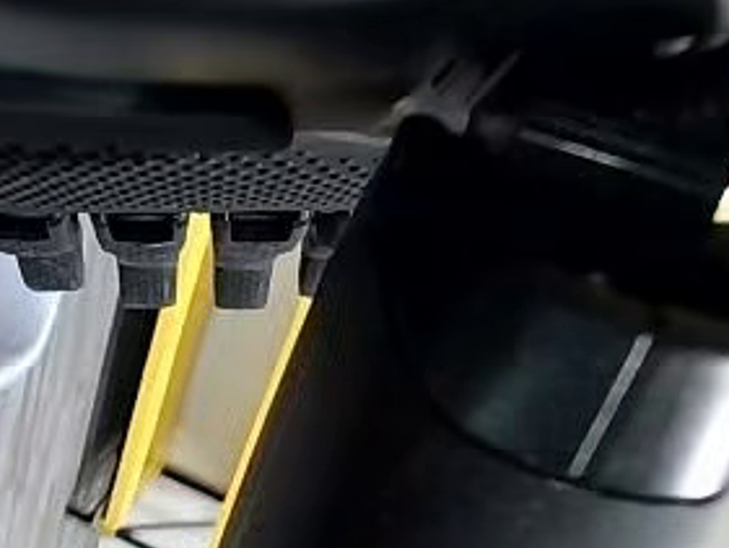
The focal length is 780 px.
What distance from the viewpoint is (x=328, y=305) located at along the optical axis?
0.064 m

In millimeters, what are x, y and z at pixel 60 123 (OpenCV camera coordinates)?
(-24, -12, 62)

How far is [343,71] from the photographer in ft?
0.186

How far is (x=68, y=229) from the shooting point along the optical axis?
124mm

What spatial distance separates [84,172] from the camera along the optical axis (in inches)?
3.27

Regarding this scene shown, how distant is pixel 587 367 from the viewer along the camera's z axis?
0.055m

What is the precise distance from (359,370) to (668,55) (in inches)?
1.13

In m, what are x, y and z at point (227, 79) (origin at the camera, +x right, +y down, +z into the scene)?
(-0.010, -0.014, 0.057)

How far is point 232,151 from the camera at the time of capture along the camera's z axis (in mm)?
71

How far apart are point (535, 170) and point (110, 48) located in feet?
0.097

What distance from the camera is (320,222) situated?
12.6 centimetres

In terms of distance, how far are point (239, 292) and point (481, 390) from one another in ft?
0.353

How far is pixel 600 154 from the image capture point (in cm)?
5.6

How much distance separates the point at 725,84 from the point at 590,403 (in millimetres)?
22

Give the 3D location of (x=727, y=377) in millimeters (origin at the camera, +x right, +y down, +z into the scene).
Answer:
(23, 7, 56)

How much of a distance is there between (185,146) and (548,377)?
0.035 m

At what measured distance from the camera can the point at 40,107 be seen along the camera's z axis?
0.059 metres
